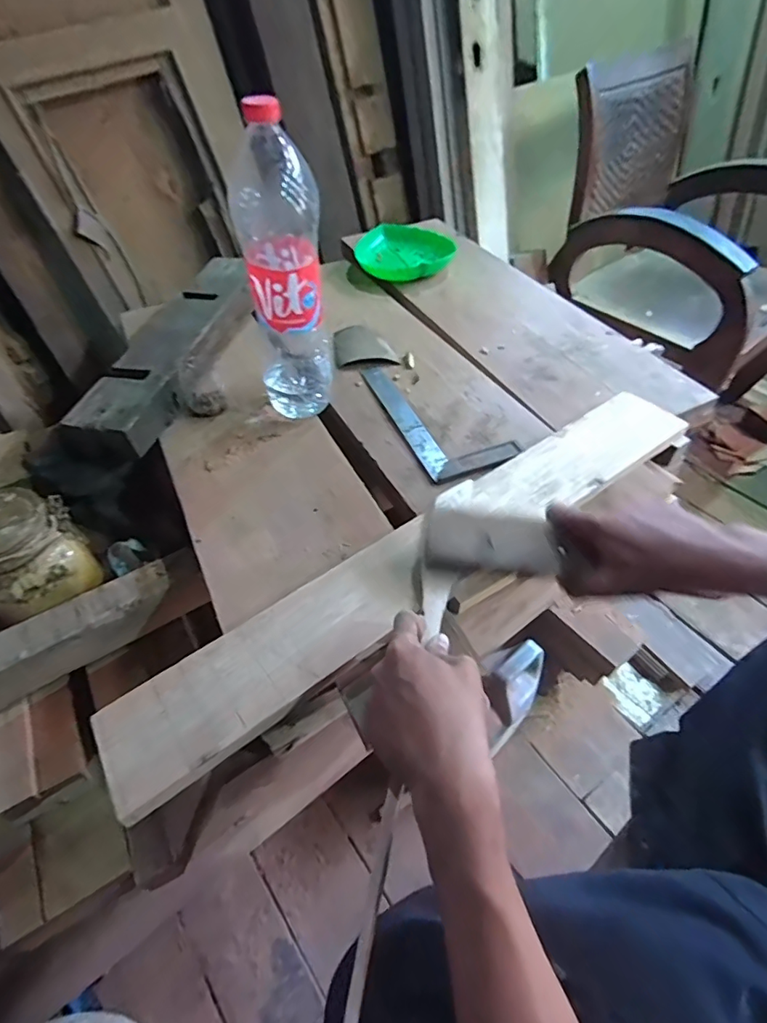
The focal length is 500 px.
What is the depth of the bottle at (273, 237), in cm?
56.1
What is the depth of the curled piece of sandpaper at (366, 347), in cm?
75.8
